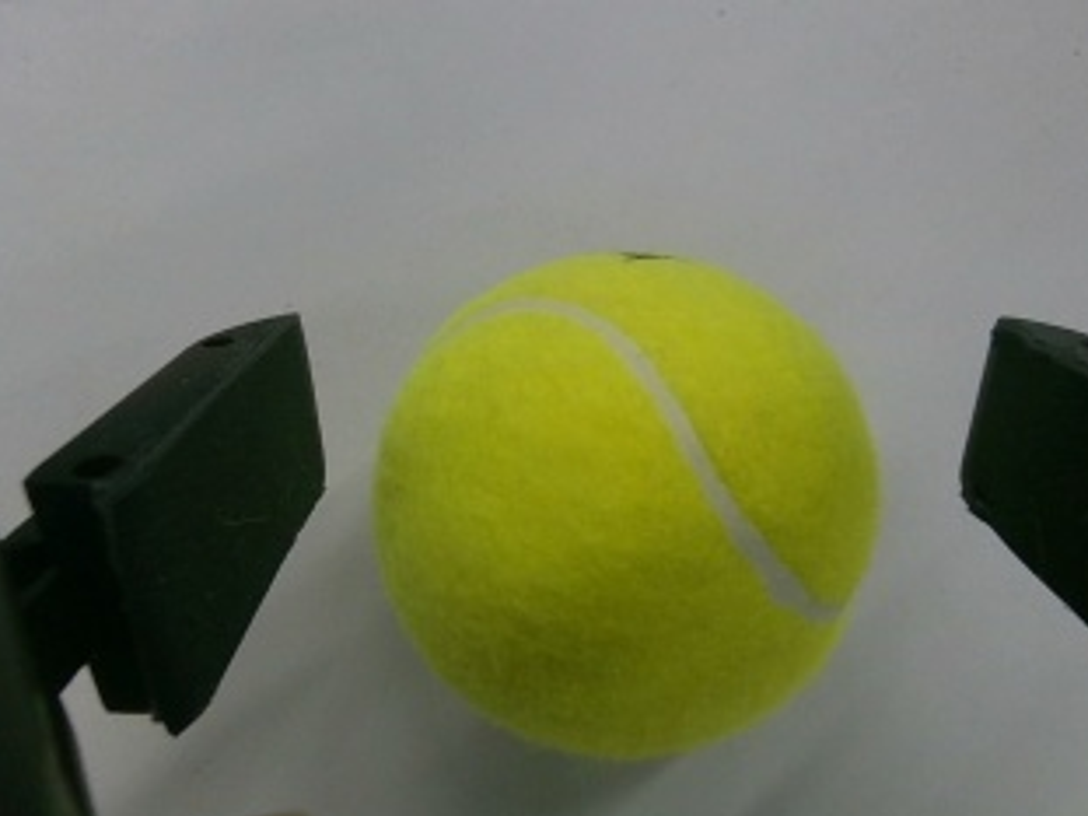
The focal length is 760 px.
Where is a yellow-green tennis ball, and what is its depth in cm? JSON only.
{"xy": [627, 488], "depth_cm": 7.3}
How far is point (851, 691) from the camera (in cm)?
13.2
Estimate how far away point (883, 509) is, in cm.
14.1
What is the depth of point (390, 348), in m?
0.135
